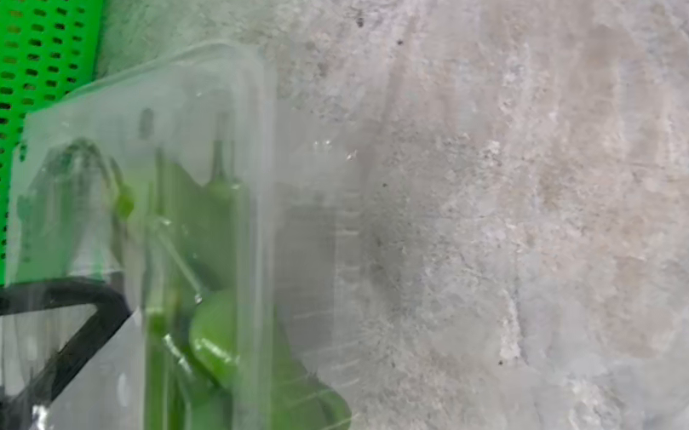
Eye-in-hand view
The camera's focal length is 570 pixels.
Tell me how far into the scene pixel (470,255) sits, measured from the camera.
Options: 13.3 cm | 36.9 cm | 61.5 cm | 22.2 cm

22.2 cm

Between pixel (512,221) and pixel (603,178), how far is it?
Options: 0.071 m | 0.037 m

0.037 m

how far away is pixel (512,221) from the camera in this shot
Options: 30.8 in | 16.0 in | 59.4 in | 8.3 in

8.3 in

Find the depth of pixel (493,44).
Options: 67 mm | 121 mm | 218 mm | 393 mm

218 mm

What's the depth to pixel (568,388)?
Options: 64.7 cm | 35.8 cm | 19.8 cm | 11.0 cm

19.8 cm

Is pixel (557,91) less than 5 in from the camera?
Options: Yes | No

No

